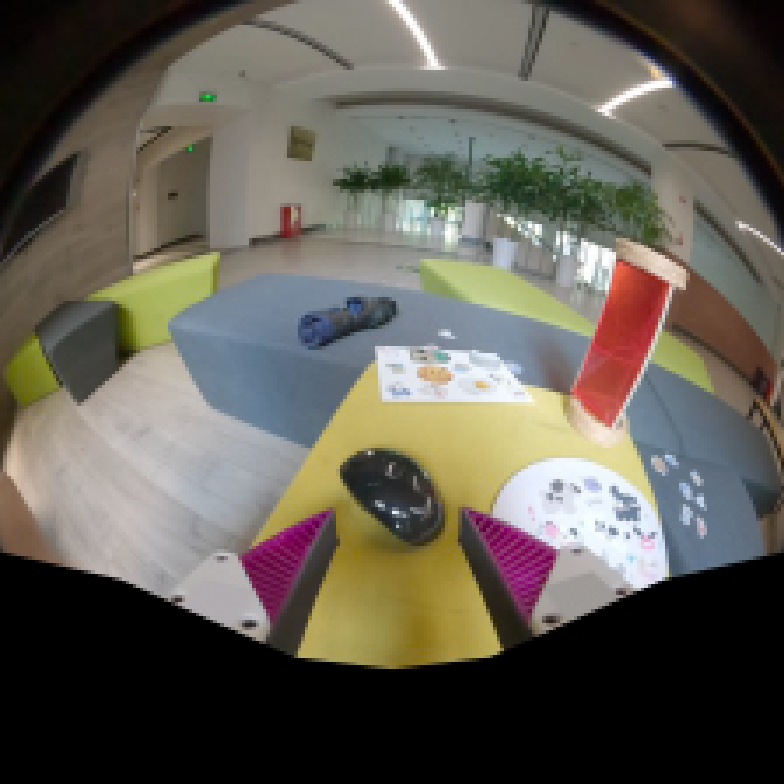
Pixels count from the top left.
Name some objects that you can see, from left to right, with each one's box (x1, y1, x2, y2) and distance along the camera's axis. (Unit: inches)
1. red fire extinguisher box: [280, 203, 301, 238]; 170.2 in
2. framed picture: [287, 126, 315, 161]; 150.6 in
3. green potted plant: [332, 164, 371, 228]; 204.4 in
4. black computer mouse: [340, 448, 444, 546]; 9.0 in
5. green potted plant: [371, 164, 410, 231]; 200.0 in
6. white rectangular sticker sheet: [374, 346, 532, 402]; 16.7 in
7. green potted plant: [413, 154, 469, 238]; 191.8 in
8. lime green bench: [420, 259, 714, 392]; 41.6 in
9. green potted plant: [472, 150, 550, 270]; 112.0 in

